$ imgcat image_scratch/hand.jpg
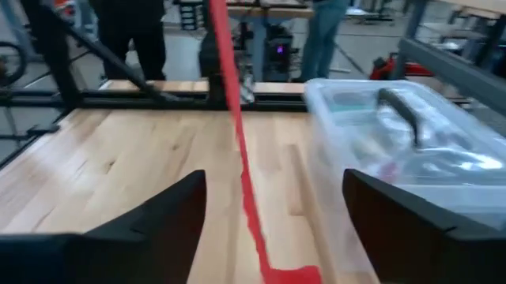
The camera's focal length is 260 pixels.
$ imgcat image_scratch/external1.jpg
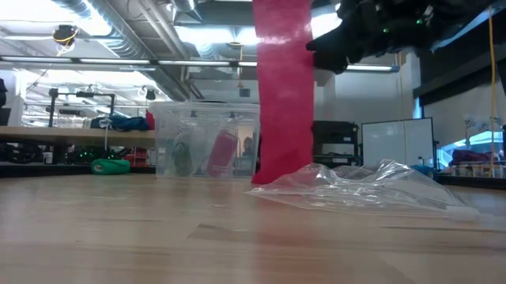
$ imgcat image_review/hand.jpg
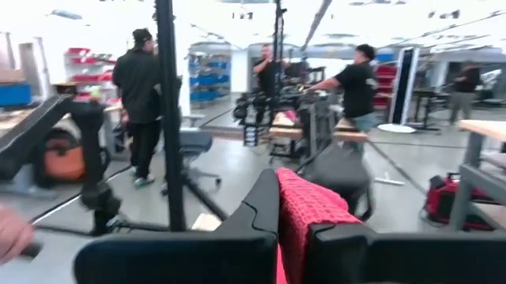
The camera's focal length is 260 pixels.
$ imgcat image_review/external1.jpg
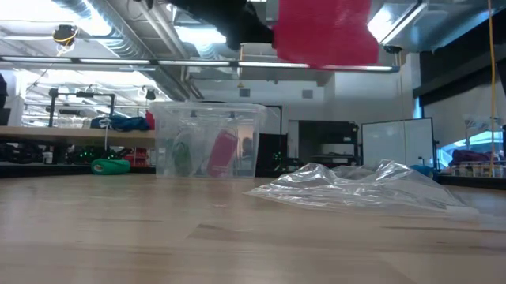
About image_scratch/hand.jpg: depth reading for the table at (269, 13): 193 cm.
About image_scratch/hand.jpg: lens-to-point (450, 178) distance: 23 cm.
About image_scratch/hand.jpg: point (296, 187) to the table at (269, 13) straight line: 184 cm.
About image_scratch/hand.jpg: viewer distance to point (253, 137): 55 cm.
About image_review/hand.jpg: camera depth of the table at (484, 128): 149 cm.
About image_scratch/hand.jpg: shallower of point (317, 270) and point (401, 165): Point (401, 165).
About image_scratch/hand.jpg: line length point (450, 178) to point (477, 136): 10 cm.
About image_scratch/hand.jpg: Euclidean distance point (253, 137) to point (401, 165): 34 cm.
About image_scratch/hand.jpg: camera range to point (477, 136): 28 cm.
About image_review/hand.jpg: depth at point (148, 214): 242 cm.
